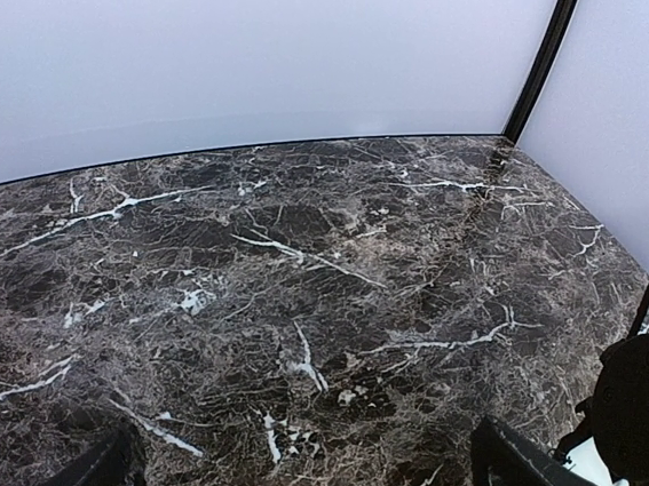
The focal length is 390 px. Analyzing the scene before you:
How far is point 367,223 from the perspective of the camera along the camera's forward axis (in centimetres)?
46.8

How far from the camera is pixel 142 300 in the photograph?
0.328m

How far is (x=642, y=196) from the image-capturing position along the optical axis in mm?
591

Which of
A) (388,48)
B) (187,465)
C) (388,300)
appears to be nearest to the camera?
(187,465)

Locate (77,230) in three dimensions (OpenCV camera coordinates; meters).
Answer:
(-0.266, -0.013, 0.366)

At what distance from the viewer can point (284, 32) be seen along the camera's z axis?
475 millimetres

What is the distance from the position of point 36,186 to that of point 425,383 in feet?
1.634

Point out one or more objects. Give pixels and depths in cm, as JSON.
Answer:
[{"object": "marble table", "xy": [289, 251], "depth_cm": 40.9}]

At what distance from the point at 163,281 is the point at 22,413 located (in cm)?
17.9

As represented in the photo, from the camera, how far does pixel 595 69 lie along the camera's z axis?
620 millimetres

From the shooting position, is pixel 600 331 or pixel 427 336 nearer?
pixel 427 336

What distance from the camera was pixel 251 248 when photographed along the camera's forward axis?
1.317 ft

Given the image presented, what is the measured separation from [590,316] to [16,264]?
676 millimetres

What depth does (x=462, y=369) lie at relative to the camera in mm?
342

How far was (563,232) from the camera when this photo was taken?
55.6cm

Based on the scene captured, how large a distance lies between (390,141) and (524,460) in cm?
61.1

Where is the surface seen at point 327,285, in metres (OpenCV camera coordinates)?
(0.003, 0.042, 0.387)

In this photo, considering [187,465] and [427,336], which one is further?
[427,336]
